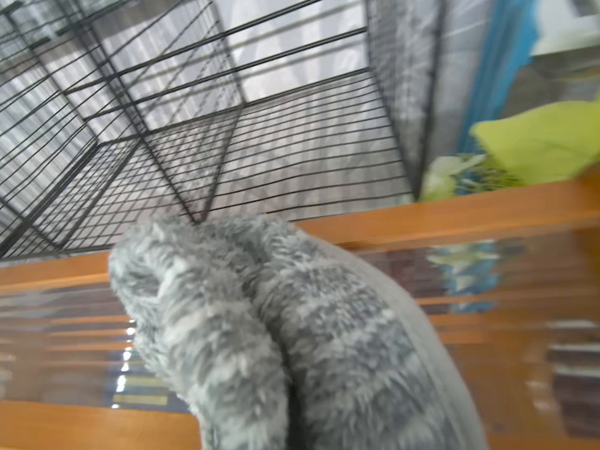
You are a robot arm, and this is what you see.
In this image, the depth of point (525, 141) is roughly 168mm.
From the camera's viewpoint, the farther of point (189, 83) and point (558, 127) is point (189, 83).
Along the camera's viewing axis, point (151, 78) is 299mm out.
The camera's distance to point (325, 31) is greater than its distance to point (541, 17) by 89mm.
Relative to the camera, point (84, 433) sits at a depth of 108mm.
